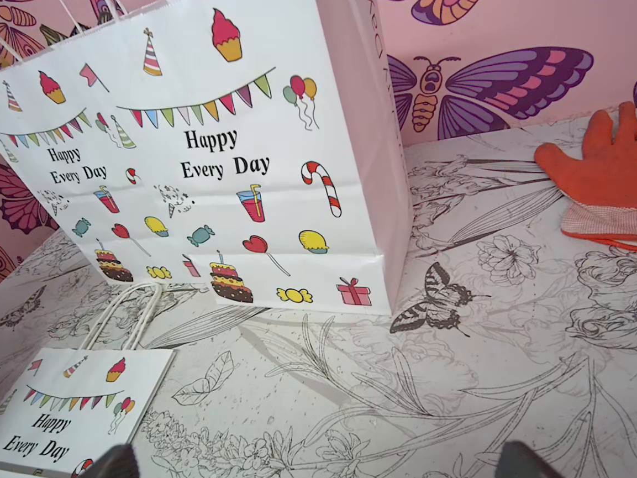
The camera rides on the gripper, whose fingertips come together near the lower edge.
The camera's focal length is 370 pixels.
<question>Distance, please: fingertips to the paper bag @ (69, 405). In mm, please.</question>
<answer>406 mm.</answer>
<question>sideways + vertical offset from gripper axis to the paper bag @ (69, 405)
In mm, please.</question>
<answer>Left 261 mm; down 220 mm.</answer>
